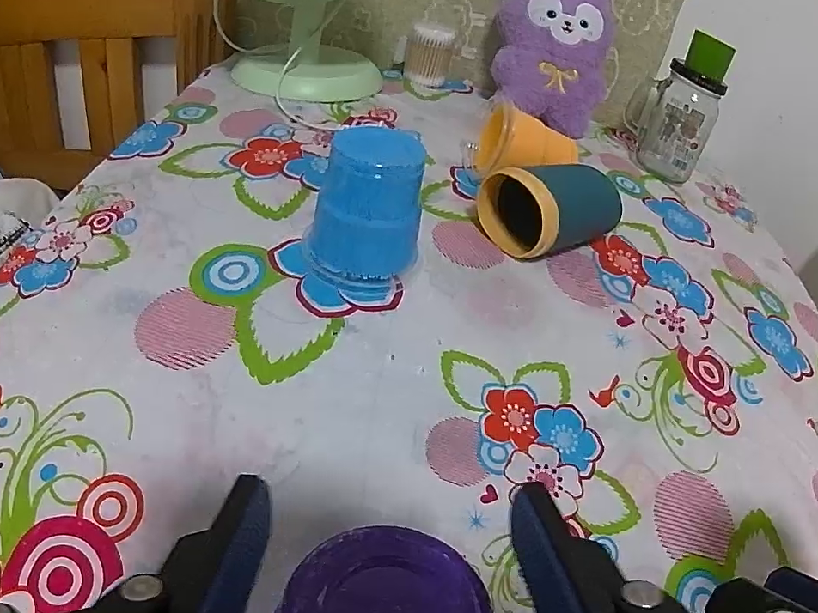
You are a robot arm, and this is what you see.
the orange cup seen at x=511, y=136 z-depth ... 15.2 in
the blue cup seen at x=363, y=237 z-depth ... 11.3 in
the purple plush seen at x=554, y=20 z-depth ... 19.0 in
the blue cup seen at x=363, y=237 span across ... 2.3 in
